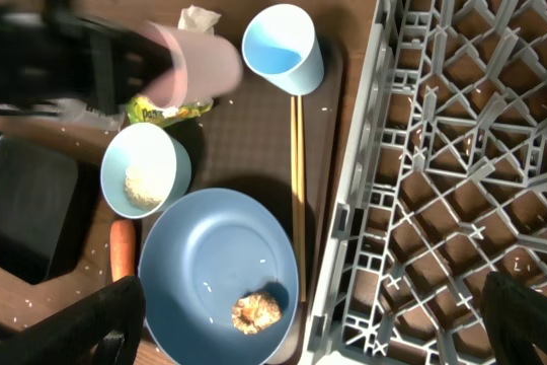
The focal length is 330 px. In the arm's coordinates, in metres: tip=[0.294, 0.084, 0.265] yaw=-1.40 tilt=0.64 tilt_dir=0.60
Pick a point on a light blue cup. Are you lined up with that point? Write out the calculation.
Light blue cup: at (142, 143)
Going straight down, the gripper lands at: (389, 249)
Error right in the image ≈ -0.315 m
Error up in the image ≈ 0.131 m
Image right, in the arm's axes = (cos(yaw), sin(yaw)) = (cos(-1.40), sin(-1.40)) = (0.170, -0.985)
Image up, in the arm's axes = (-sin(yaw), cos(yaw)) = (0.985, 0.170)
Move = error right × image right + error up × image up = -0.315 × (0.170, -0.985) + 0.131 × (0.985, 0.170) = (0.075, 0.333) m
Target = tip + move = (0.294, 0.084) + (0.075, 0.333) = (0.369, 0.417) m
Length of the move = √(0.075² + 0.333²) = 0.341 m
Lined up (within 0.02 m)? 0.341 ≥ 0.02, so no
